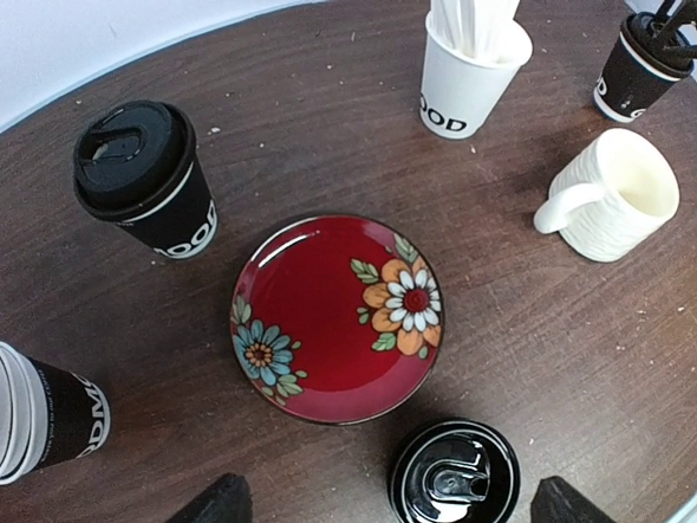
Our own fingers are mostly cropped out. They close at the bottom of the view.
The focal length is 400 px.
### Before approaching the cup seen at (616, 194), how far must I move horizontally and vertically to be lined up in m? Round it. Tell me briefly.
Jog 0.17 metres right and 0.05 metres up.

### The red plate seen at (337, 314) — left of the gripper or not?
yes

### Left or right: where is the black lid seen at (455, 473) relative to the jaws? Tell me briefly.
Right, that's it.

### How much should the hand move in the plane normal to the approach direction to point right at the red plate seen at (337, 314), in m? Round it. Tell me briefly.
Move 0.04 metres left and 0.05 metres down.

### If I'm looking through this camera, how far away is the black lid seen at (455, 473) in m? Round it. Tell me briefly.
Somewhere near 0.25 metres.

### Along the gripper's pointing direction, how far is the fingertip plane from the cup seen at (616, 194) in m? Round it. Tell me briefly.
About 0.21 metres, forward only.

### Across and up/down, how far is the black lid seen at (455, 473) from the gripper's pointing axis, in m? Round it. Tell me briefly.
Move 0.04 metres right and 0.13 metres down.

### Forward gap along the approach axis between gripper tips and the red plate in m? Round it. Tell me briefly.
The red plate: 0.20 metres.

